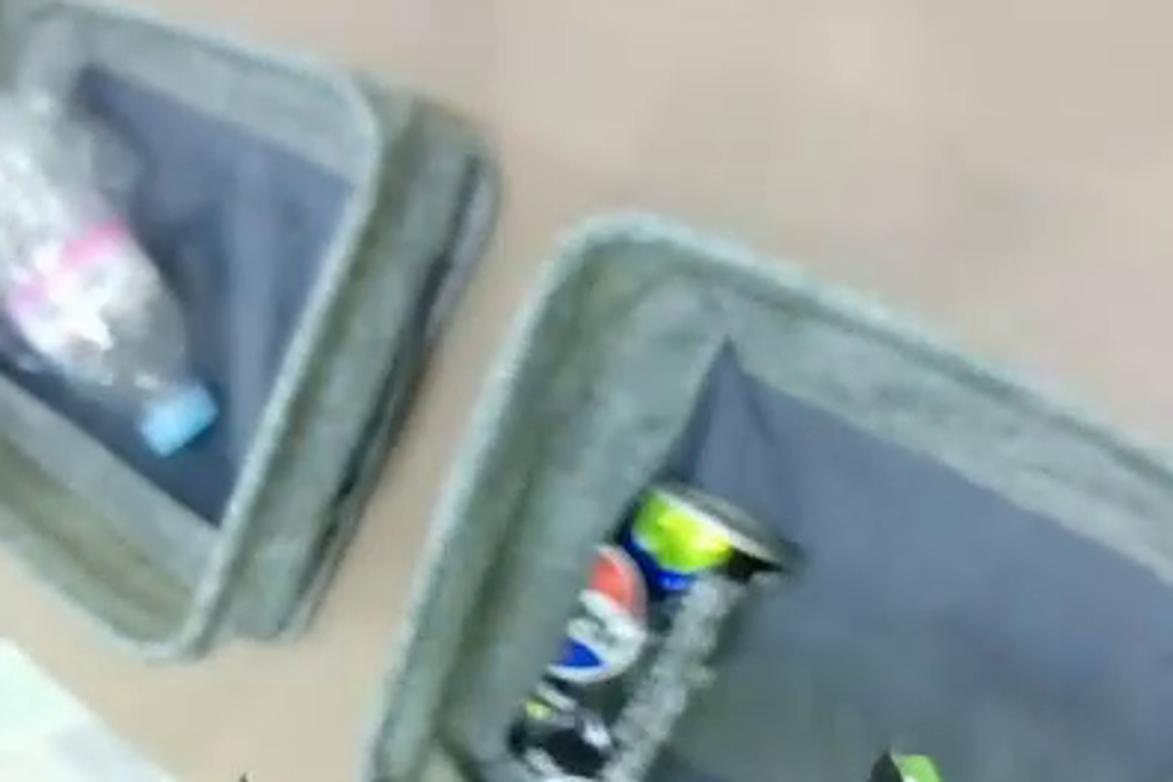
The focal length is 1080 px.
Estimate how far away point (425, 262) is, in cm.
38.0
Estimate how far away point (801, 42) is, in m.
0.351
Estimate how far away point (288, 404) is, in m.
0.340
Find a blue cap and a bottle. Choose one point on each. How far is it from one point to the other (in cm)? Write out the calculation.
Blue cap: pixel (179, 419), depth ≈ 42.8 cm
Bottle: pixel (16, 196), depth ≈ 40.6 cm
Difference across the image ≈ 11.8 cm
Depth difference = 42.8 - 40.6 = 2.2 cm
Distance = sqrt(difference across the image^2 + depth difference^2) = sqrt(11.8^2 + 2.2^2) = 12.0 cm
